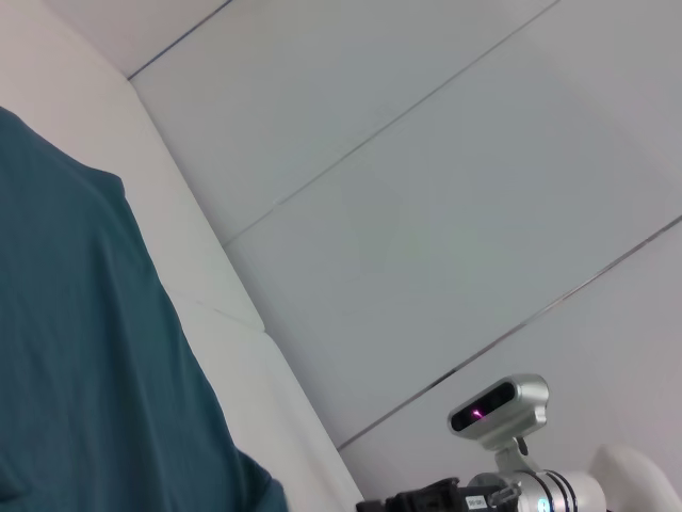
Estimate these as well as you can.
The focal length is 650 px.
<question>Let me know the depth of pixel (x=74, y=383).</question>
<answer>approximately 44.8 centimetres</answer>
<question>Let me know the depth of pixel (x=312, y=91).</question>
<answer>approximately 110.6 centimetres</answer>
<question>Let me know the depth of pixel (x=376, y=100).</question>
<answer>approximately 106.7 centimetres</answer>
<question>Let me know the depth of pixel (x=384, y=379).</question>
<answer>approximately 95.6 centimetres</answer>
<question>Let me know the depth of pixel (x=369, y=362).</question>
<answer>approximately 96.9 centimetres</answer>
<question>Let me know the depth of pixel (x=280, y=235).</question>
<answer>approximately 106.5 centimetres</answer>
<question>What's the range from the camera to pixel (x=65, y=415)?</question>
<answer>approximately 41.7 centimetres</answer>
